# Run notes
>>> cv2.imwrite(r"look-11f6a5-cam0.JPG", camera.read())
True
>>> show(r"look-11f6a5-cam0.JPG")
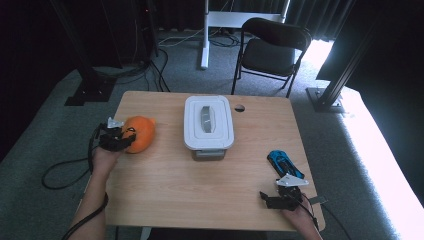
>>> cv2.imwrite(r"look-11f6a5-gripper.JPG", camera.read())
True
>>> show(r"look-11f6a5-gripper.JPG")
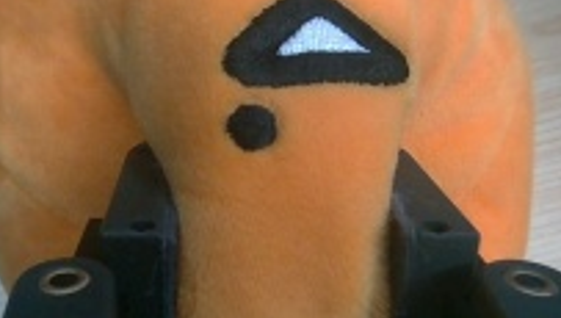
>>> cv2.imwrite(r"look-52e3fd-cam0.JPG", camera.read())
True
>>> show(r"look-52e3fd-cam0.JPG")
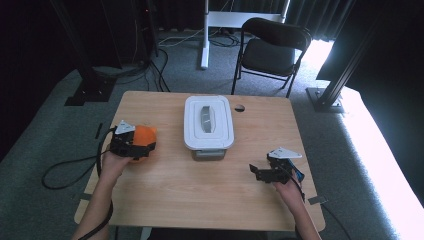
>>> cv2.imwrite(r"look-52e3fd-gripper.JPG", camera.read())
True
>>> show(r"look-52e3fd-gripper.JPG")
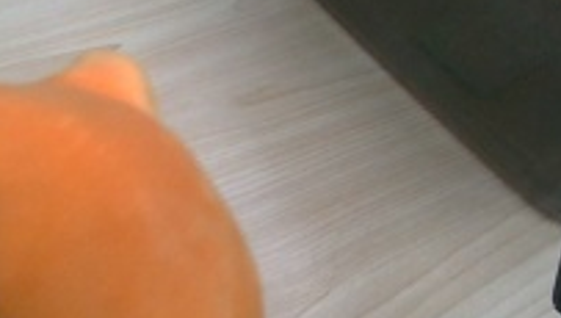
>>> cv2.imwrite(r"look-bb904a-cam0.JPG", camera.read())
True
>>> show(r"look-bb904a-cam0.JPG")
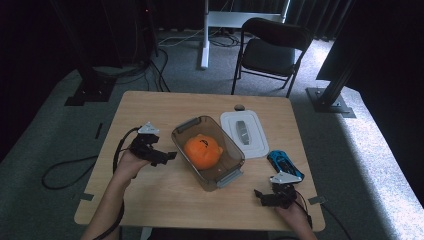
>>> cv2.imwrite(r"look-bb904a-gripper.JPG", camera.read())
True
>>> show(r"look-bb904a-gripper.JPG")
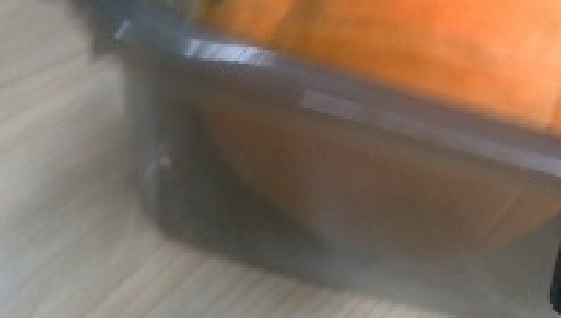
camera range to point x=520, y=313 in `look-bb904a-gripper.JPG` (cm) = 24.0
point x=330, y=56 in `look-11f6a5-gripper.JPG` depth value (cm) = 8.1
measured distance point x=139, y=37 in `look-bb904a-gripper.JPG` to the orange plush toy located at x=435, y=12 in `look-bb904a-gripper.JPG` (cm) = 6.8
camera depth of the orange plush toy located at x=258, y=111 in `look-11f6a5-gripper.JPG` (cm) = 7.9
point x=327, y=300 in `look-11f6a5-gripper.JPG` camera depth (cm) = 8.0
